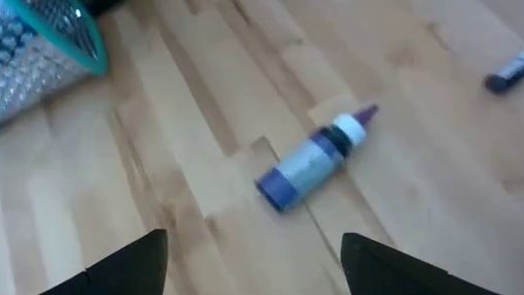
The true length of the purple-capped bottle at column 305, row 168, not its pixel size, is 122 millimetres.
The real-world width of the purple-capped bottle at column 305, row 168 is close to 33 millimetres.
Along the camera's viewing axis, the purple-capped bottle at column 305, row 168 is 263 millimetres out.
